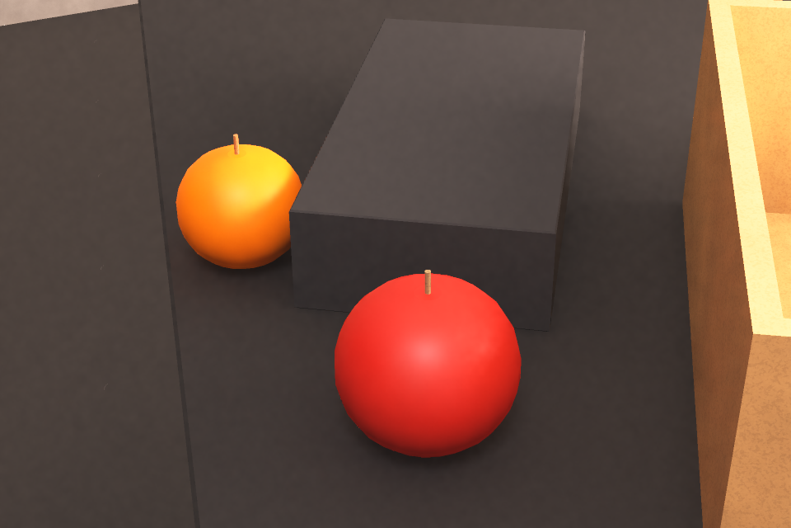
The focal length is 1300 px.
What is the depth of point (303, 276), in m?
0.630
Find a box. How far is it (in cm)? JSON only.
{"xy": [445, 167], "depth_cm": 64.6}
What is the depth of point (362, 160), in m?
0.653
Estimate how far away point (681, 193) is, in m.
0.736
